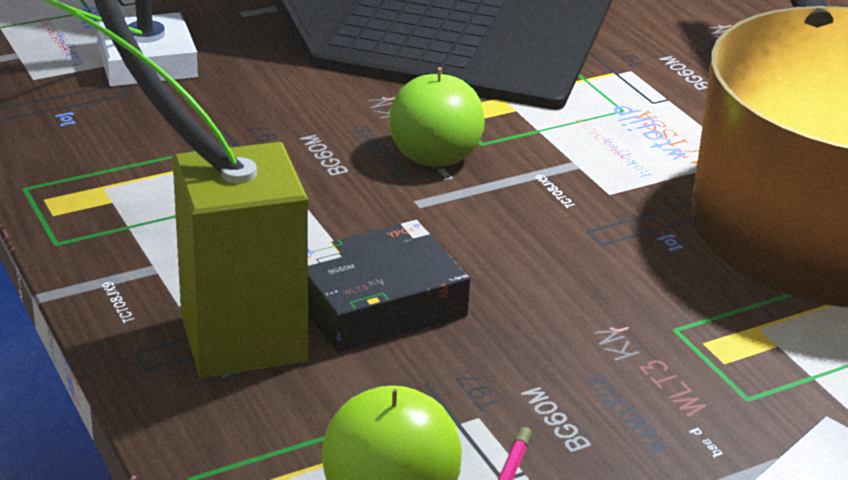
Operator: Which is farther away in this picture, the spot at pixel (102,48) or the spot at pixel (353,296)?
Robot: The spot at pixel (102,48)
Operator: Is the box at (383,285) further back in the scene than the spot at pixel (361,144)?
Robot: No
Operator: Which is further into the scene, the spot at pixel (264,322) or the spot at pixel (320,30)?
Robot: The spot at pixel (320,30)
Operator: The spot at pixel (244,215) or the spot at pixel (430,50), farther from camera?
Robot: The spot at pixel (430,50)
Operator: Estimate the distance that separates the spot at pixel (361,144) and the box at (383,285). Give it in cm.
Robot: Approximately 21.6 centimeters
